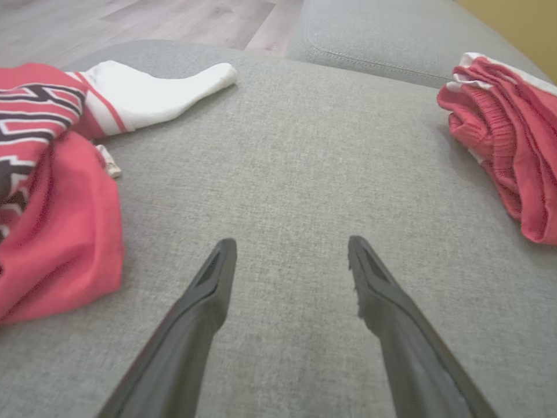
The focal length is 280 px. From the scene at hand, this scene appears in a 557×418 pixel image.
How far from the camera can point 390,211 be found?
16.9 cm

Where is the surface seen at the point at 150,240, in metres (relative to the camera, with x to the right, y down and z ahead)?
(-0.064, 0.016, 0.144)

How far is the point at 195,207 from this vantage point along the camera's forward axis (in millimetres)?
159

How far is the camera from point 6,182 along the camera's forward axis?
0.353ft

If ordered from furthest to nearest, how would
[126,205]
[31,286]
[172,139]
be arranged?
[172,139] > [126,205] > [31,286]

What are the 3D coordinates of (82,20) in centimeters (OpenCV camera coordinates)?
(-92.4, -89.1, 135.9)

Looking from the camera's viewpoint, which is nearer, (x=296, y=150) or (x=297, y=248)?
(x=297, y=248)

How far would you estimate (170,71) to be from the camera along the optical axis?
0.917ft

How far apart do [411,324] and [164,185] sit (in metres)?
0.148

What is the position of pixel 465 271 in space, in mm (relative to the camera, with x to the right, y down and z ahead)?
(101, 34, 145)

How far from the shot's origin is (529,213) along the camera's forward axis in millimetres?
155

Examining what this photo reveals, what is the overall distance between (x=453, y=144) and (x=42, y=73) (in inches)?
11.33

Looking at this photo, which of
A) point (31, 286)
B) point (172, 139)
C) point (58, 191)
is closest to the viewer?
point (31, 286)

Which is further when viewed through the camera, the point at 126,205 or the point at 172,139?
the point at 172,139

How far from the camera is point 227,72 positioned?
24.4 cm

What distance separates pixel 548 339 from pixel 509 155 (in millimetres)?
112

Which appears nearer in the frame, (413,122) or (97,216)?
(97,216)

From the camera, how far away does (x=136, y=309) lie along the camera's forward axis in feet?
0.401

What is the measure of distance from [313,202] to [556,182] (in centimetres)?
13.5

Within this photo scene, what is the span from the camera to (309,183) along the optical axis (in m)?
0.179

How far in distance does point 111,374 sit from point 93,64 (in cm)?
31.2

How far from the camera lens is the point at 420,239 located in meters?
0.157

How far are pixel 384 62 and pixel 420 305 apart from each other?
0.479m
